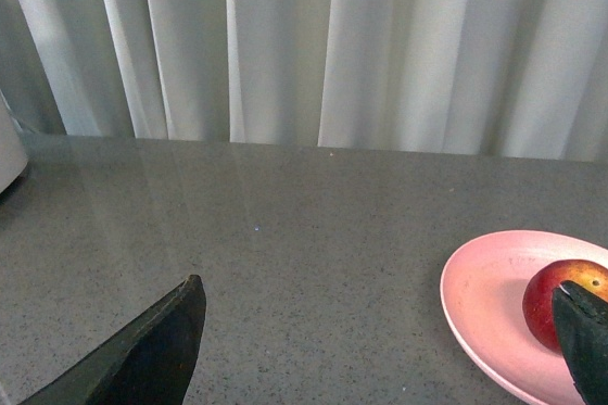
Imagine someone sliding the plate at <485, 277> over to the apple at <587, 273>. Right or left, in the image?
right
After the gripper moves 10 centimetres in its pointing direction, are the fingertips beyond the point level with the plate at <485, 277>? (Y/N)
N
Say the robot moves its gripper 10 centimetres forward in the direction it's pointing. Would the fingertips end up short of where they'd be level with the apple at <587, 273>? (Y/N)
Y
